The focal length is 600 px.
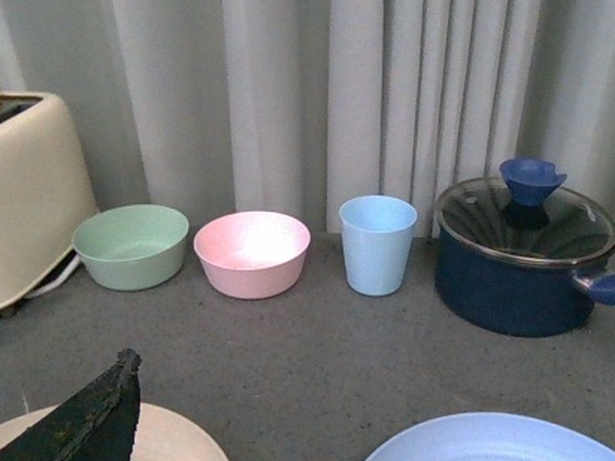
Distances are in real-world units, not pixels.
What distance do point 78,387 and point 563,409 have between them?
1.299ft

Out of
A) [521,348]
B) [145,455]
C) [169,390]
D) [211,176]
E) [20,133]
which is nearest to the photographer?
[145,455]

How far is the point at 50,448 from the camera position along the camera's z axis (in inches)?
2.97

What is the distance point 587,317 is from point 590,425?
0.133 meters

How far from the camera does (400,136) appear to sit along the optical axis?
25.07 inches

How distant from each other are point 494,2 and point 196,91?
33.0 cm

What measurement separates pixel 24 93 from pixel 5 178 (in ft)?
0.506

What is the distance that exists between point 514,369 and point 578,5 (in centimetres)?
35.8

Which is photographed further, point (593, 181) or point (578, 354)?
point (593, 181)

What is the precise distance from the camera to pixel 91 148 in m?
0.733

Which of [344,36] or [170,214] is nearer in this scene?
[344,36]

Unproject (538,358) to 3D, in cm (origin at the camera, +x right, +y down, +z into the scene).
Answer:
(20.5, 11.4, 51.6)

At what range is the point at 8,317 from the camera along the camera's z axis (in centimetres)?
57.7

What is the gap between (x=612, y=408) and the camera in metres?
0.463

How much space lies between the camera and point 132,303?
0.594 metres

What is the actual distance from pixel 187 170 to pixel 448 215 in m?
0.320

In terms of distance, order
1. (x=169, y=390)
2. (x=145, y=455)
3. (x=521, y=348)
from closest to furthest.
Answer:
1. (x=145, y=455)
2. (x=169, y=390)
3. (x=521, y=348)

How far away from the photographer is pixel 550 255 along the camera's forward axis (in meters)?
0.501

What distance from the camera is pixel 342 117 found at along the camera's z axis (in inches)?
25.00

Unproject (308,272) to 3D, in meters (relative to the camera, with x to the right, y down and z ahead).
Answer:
(0.001, 0.045, 0.641)

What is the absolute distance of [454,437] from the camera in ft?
1.345

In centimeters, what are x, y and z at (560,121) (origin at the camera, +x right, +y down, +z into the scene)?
(27.3, -11.8, 63.3)

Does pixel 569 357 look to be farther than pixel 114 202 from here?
No
